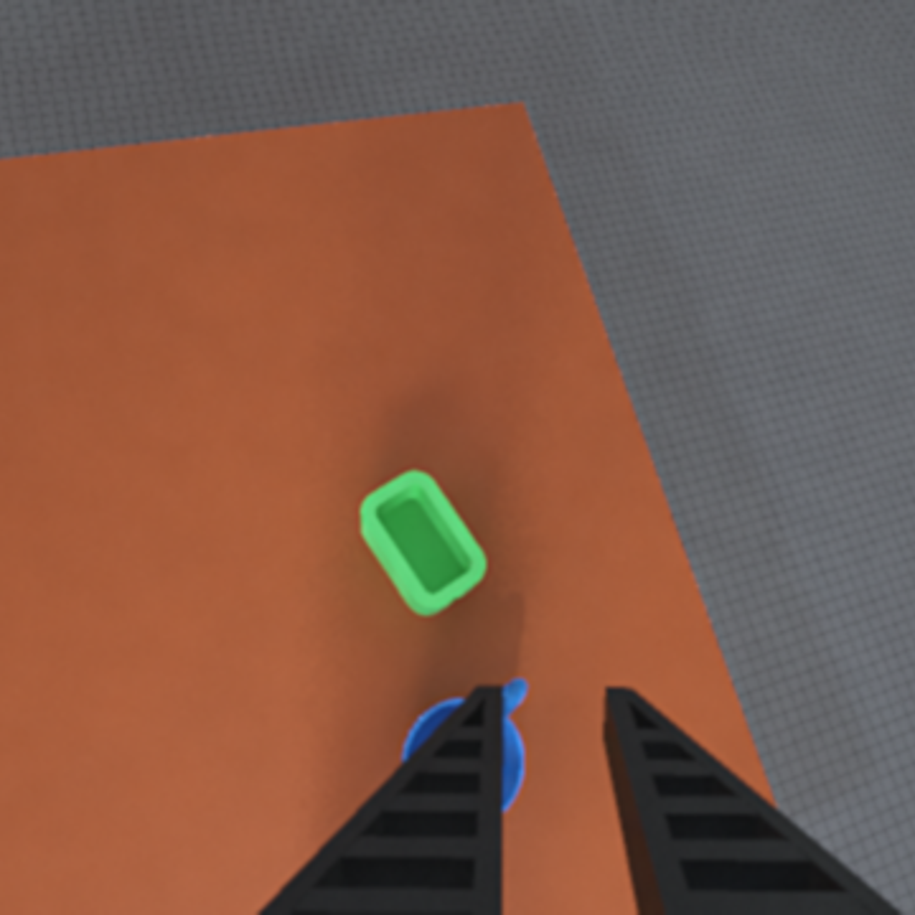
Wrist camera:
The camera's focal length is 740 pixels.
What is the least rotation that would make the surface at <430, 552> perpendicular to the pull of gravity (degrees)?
1
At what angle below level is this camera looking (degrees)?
71
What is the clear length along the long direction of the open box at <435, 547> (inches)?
2.9
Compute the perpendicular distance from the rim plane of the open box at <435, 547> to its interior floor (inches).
1.6
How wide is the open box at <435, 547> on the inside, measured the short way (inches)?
1.5
